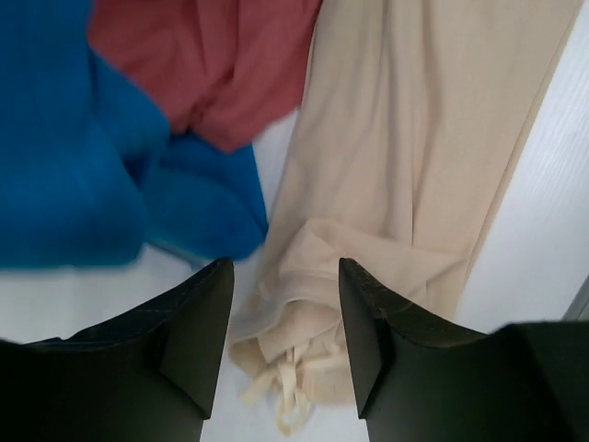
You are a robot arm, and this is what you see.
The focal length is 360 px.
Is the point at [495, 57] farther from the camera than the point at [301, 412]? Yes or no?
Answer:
no
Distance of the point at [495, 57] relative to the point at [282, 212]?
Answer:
around 210 millimeters
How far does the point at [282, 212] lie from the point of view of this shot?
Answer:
around 340 millimeters
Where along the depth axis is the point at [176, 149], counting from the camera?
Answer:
around 330 millimeters
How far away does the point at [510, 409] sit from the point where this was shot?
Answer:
around 36 millimeters
